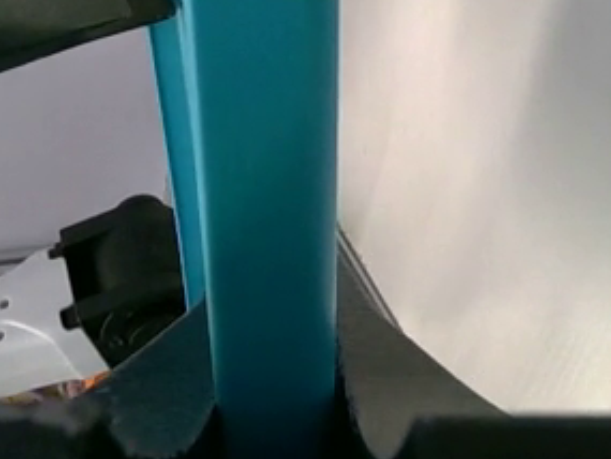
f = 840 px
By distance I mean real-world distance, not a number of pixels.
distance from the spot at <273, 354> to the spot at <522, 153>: 0.283 meters.
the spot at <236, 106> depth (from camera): 0.065 meters.
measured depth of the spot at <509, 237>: 0.356 meters.
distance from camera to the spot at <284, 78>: 0.064 meters.
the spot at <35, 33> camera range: 0.243 meters.
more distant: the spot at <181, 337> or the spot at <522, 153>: The spot at <522, 153>.
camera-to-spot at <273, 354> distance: 0.077 meters.
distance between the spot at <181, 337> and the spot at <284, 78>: 0.045 meters.
